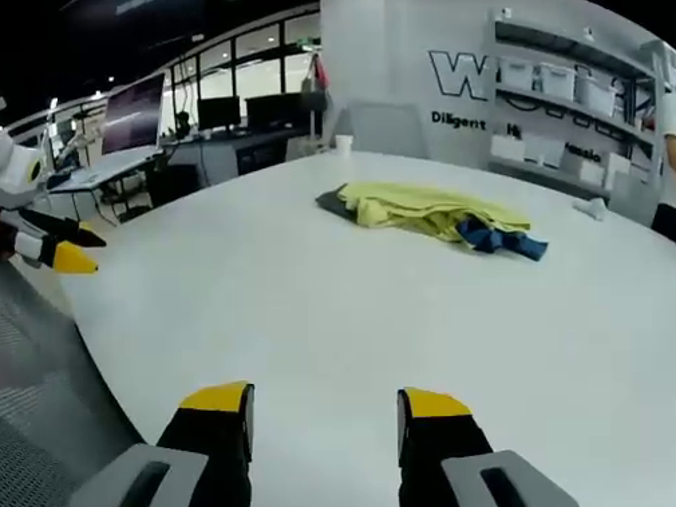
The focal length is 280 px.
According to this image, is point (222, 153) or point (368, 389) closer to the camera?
point (368, 389)

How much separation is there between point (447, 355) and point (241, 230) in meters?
0.375

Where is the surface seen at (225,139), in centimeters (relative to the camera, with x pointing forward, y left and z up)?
(214.2, 94.4, 98.0)

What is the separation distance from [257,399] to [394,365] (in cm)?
11.4

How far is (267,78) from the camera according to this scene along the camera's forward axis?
3.470 meters

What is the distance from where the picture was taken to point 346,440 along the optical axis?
0.162 meters

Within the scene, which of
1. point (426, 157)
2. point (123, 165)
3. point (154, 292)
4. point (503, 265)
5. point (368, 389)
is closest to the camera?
point (368, 389)

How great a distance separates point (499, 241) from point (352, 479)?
0.382 m

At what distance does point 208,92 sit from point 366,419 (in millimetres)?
5435

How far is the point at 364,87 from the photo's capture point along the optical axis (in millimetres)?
2364

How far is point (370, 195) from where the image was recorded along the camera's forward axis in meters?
0.517

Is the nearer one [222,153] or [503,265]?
[503,265]

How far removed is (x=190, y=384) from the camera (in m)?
0.195

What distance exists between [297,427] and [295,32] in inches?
166.90

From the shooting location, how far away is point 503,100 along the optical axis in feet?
6.422

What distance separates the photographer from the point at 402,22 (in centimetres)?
202.6

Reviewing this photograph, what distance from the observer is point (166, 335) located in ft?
0.792

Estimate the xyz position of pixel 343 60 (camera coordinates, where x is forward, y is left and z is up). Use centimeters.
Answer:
(230.3, -8.5, 188.2)

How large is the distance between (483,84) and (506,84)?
58.9 centimetres

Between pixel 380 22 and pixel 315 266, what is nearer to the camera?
pixel 315 266

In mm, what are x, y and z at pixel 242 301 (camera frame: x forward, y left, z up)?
(294, 103, -53)

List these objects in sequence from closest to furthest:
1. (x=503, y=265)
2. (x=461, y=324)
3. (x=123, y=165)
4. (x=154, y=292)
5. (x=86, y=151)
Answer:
1. (x=461, y=324)
2. (x=154, y=292)
3. (x=503, y=265)
4. (x=123, y=165)
5. (x=86, y=151)

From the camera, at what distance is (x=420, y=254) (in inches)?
15.36
